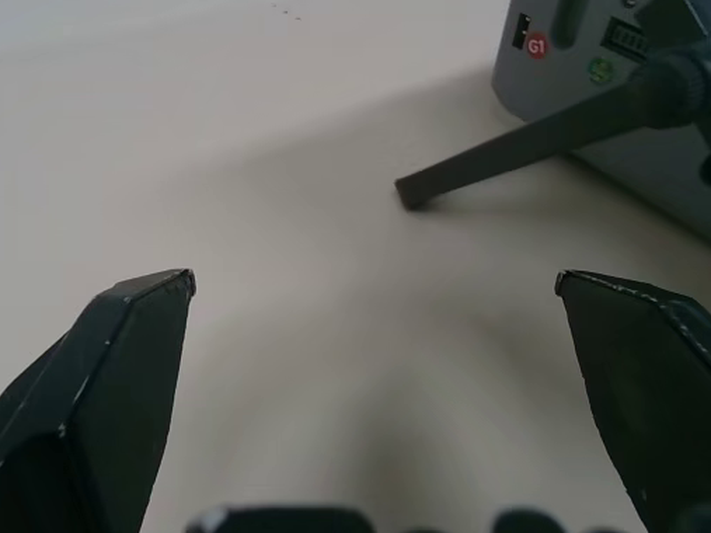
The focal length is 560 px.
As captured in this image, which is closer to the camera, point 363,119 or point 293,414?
point 293,414

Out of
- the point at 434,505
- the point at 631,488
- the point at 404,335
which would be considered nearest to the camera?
the point at 631,488

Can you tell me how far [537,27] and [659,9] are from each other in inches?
4.81

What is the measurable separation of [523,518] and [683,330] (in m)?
0.034

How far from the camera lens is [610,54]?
0.172 m

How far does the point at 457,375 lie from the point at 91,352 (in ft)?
0.310

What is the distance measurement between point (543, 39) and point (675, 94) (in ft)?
0.416

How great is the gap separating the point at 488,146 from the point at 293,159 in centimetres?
8.1

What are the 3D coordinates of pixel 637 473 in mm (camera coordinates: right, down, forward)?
(39, 29, 80)

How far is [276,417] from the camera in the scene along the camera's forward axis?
0.419 feet

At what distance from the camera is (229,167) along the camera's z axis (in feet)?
0.648

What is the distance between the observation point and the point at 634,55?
16.6 centimetres

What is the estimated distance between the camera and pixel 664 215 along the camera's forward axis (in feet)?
0.614

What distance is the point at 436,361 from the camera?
14.2cm

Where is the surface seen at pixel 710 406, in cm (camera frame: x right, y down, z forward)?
(4.2, 1.6, 6.7)

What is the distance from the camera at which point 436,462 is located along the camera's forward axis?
12.3cm

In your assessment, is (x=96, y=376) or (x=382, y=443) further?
(x=382, y=443)

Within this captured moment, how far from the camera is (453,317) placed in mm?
151

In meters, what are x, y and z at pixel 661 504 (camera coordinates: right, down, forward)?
(0.040, 0.031, 0.075)

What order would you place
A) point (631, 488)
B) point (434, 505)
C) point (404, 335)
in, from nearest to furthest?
point (631, 488)
point (434, 505)
point (404, 335)

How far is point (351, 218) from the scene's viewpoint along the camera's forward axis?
0.181 meters

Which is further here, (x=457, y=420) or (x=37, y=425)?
(x=457, y=420)

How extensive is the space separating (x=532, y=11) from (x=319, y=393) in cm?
14.9
